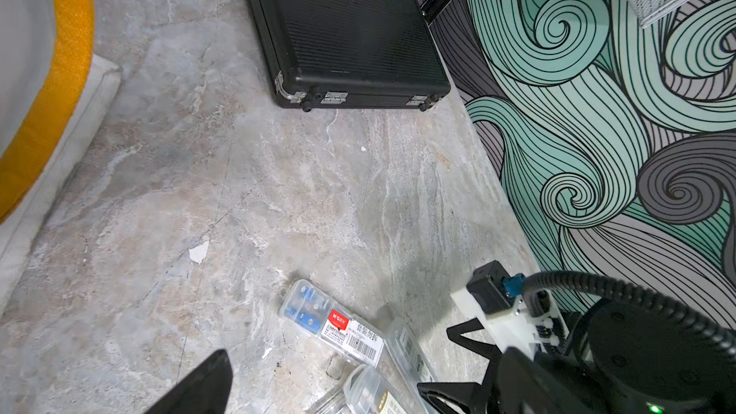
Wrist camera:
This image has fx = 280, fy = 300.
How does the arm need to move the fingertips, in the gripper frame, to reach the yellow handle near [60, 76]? left 18.6 cm / up 7.5 cm / forward 12.1 cm
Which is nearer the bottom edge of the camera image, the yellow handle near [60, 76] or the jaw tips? the jaw tips
